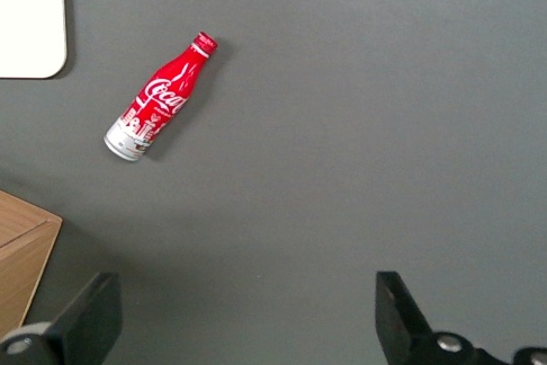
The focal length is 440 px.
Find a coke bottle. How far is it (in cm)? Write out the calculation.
Pixel: (167, 91)
Edges: (117, 153), (210, 37)
Span in pixels = √((210 − 117)² + (153 − 37)²) = 149 px
Real span ≈ 18.7 cm
Depth = focal length × real span ÷ span in pixels = 440 × 18.7 ÷ 149 = 55.2 cm
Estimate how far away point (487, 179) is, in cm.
57.8
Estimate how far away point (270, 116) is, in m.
0.578
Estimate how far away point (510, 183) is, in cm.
57.8
